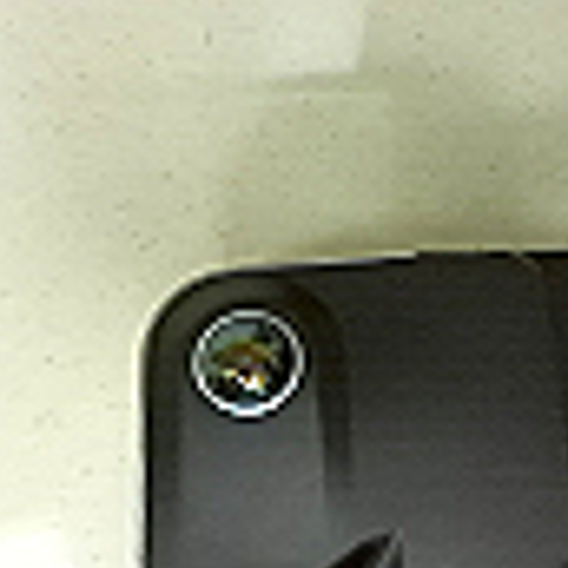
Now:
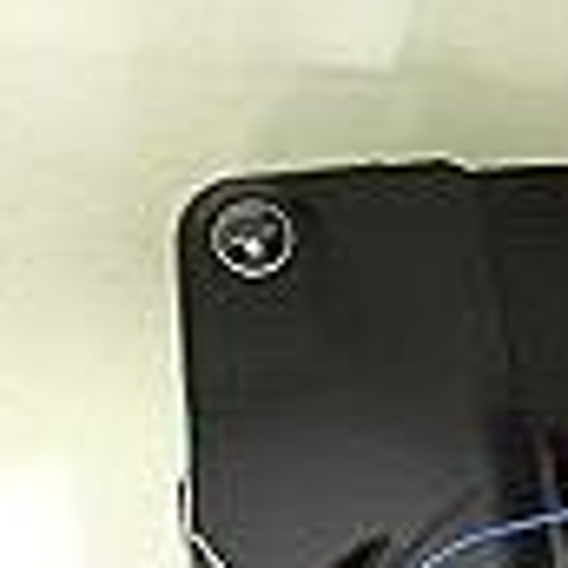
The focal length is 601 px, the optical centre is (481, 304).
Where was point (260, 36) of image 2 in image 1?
[275, 51]
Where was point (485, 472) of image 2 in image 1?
out of view
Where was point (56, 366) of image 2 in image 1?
[4, 443]
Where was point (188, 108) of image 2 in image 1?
[183, 134]
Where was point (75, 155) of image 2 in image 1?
[45, 185]
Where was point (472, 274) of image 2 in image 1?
[535, 411]
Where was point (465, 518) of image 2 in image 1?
out of view
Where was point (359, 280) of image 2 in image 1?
[388, 418]
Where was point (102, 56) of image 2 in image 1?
[84, 66]
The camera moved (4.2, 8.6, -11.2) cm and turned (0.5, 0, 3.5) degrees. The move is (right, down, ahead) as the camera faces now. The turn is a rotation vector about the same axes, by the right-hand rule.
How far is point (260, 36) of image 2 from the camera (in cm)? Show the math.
In image 1: (275, 51)
Lens distortion: small
With the camera's turn undone = (275, 51) rotated by (-0.5, 0, -3.5) degrees = (261, 70)
Disparity in y = 70 − 36 = 34 px
Pixels from centre = 70 − 304 = -234 px
Depth = (focal length × move down − pixels from centre × move ahead) ÷ disparity = (601 × 8.6 − (-234) × (-11.2)) ÷ 34 = (5168.6 − 2620.8) ÷ 34 = 2547.8 ÷ 34 = 74.9 cm
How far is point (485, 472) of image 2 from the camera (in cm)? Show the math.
In image 1: out of view, so can't triangulate
Estimated depth ≈ 41.1 cm
